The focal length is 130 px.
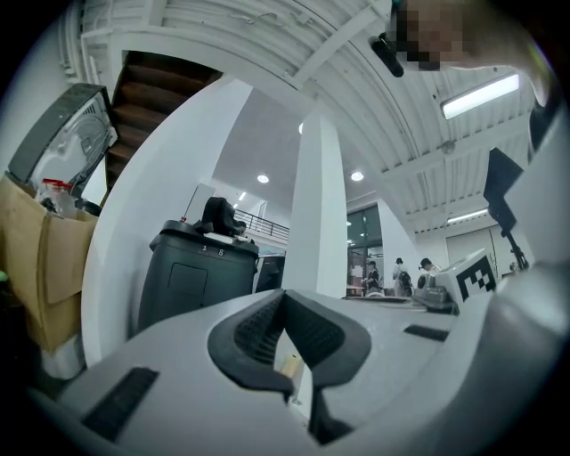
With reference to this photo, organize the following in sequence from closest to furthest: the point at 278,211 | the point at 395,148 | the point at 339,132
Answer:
the point at 339,132
the point at 395,148
the point at 278,211

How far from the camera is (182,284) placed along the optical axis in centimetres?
45.7

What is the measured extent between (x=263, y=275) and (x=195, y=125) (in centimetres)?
119.3

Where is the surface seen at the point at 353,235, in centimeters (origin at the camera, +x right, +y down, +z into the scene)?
(323.5, 43.2, 587.5)

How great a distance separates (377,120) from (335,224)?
1.63 m

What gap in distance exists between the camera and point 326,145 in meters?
0.77

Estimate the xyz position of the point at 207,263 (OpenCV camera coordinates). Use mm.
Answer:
(-342, 165, 542)

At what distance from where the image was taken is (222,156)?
15.024 feet

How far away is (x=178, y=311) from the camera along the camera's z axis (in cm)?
41.9

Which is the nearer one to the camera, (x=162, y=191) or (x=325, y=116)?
(x=162, y=191)

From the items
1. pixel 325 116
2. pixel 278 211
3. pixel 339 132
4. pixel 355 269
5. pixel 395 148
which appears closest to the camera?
pixel 325 116

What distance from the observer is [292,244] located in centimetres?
68.2

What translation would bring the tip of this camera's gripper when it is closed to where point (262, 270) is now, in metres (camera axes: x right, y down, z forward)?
(-0.185, 0.306, 0.951)

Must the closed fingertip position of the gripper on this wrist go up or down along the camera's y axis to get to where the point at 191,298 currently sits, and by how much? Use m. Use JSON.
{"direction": "down", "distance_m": 0.254}

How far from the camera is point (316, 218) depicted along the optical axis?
581 millimetres

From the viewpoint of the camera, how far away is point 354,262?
541.7cm

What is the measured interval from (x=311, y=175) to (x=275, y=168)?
15.750 feet

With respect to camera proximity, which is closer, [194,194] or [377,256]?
[194,194]

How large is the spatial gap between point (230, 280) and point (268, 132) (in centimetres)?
457.0

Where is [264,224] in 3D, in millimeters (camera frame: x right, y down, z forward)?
(-958, -72, 6428)

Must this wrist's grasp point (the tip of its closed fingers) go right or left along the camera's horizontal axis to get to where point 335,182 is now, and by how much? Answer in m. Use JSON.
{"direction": "right", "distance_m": 0.277}

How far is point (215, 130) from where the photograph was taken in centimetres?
118.1

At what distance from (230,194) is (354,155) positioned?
222.41 inches

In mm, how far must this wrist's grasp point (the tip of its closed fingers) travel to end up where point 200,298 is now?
586

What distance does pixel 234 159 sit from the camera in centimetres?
472.2

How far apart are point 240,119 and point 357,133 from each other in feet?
12.09

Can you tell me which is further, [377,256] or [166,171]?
[377,256]
